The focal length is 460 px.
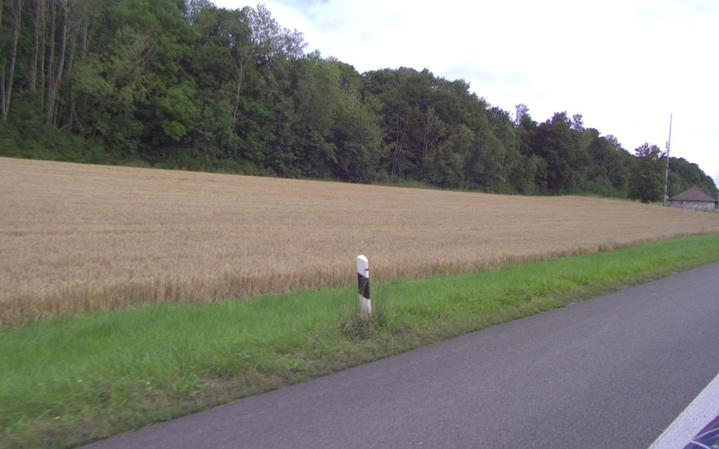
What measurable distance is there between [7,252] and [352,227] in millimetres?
14744

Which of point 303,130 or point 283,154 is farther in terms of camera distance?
point 303,130

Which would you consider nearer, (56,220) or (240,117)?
(56,220)

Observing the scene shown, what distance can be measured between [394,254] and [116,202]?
13.7 metres

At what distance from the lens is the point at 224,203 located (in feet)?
85.2

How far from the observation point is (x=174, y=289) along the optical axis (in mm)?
9521

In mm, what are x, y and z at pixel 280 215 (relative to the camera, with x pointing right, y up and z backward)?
(-4090, 469, -23795)

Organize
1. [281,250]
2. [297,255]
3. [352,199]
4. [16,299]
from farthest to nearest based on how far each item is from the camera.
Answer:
[352,199], [281,250], [297,255], [16,299]

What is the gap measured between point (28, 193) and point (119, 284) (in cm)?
1633

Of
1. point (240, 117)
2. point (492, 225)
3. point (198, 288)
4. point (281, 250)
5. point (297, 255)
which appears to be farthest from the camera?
point (240, 117)

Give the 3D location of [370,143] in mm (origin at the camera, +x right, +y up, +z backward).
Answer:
(1768, 13503, -79568)

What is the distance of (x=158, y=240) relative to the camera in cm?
1373

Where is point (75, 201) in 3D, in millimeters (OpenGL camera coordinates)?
(-12671, 999, -19857)

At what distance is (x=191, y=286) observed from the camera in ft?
32.2

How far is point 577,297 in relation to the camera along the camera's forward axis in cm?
849

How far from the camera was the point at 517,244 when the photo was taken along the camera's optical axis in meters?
23.4

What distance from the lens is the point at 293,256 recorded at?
13.7 metres

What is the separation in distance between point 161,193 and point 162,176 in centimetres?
1679

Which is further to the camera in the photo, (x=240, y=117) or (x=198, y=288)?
(x=240, y=117)

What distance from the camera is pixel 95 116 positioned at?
53.8m

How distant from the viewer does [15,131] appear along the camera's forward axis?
47.8 meters

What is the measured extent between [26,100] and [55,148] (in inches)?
405

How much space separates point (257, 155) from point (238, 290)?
60323 mm
